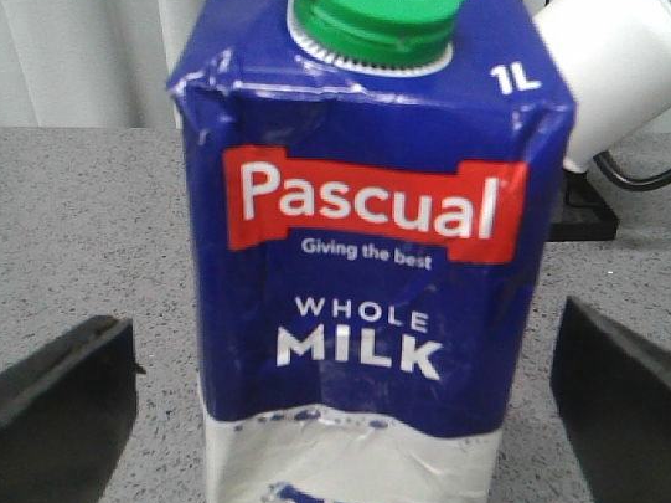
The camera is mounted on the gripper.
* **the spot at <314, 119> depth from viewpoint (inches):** 4.1
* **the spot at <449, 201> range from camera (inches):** 4.3
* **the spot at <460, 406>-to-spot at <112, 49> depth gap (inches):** 14.2
